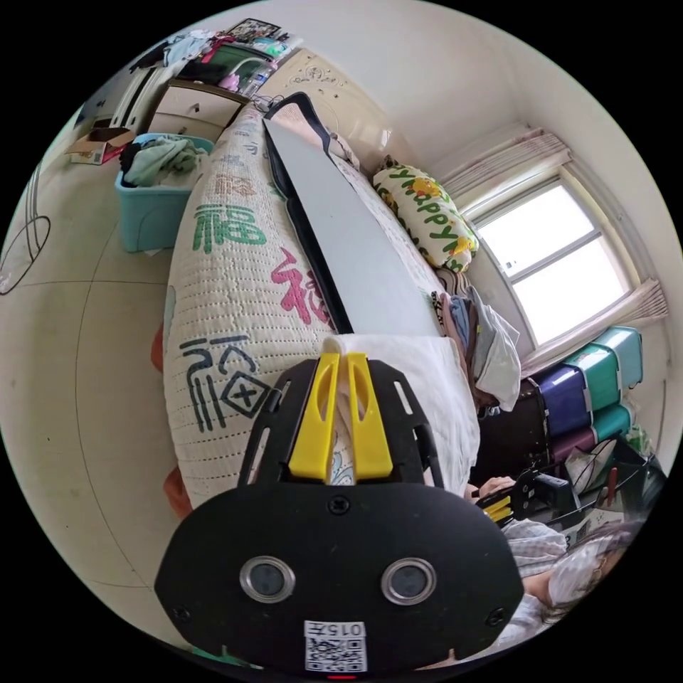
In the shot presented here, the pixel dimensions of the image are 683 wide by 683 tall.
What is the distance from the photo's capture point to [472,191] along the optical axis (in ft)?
4.64

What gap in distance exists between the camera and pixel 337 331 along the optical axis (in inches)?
10.03

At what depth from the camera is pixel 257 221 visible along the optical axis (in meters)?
0.24

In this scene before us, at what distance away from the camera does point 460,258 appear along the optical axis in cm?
137.3

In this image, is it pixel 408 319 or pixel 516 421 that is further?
pixel 516 421

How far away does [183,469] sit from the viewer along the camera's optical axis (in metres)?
0.12

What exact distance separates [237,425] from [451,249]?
5.589 ft

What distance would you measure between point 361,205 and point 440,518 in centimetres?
85.6

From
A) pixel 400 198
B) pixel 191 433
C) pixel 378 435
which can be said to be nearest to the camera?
pixel 378 435

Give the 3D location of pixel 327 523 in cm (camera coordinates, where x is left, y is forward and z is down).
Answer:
(0.5, 4.1, 4.6)

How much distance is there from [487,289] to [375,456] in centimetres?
214.7

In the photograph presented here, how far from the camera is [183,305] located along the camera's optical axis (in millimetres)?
152

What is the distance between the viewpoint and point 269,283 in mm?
207

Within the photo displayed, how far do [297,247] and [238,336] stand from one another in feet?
0.61

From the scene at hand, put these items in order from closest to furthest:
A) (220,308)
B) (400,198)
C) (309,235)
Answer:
(220,308) → (309,235) → (400,198)

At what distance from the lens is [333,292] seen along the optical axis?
272 millimetres

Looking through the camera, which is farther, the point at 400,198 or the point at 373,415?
the point at 400,198

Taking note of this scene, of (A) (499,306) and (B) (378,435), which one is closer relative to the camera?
(B) (378,435)

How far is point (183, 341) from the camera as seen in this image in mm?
143

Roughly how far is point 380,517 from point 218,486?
142 mm

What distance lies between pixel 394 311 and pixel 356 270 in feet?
0.39

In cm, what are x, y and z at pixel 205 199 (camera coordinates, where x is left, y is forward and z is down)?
(20.9, 20.2, -22.4)

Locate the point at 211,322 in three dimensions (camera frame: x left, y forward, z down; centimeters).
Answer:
(12.1, 15.5, -2.4)
